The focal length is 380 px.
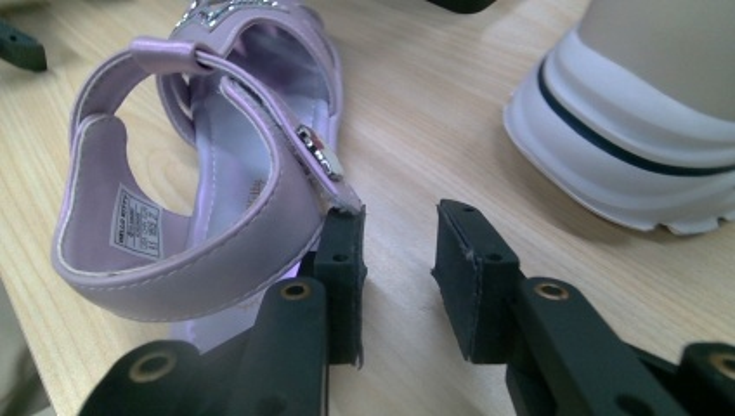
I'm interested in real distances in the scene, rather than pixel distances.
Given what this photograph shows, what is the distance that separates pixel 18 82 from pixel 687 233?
12.84 inches

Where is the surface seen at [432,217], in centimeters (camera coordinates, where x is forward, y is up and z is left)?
(13.5, -0.3, -2.4)

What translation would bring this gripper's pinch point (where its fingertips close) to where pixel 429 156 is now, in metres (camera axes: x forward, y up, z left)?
(0.038, 0.029, -0.016)

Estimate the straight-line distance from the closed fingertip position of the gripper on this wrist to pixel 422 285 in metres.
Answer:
0.021

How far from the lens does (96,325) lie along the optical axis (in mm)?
129

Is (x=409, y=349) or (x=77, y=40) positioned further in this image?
(x=77, y=40)

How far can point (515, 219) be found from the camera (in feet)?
0.433

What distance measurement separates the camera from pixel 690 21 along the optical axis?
8.7 cm

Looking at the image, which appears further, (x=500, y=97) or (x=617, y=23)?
(x=500, y=97)

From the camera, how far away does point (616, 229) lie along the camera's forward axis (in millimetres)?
125

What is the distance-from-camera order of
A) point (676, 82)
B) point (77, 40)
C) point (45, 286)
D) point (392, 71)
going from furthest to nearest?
point (77, 40), point (392, 71), point (45, 286), point (676, 82)

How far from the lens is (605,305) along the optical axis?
0.371 feet

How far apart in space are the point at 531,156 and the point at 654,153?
0.112 ft

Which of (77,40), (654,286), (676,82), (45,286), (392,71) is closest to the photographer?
(676,82)

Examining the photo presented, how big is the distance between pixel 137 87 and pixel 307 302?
191 mm

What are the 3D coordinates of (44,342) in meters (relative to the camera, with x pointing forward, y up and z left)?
(0.128, -0.046, 0.111)

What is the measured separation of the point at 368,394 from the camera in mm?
106

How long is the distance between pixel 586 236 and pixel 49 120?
0.254m

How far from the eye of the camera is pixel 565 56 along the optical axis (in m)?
0.115

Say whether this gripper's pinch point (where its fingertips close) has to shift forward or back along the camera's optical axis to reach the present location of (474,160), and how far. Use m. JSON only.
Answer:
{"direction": "forward", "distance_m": 0.035}

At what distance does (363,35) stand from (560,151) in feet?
0.416

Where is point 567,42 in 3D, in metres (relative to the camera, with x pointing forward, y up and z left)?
(0.118, 0.053, -0.064)

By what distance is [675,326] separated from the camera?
108mm

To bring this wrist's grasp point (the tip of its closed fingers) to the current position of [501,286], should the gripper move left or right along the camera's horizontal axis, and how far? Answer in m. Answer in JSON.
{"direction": "right", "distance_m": 0.017}

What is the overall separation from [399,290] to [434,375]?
0.089 feet

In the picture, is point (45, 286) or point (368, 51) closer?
point (45, 286)

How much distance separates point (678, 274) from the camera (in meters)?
0.115
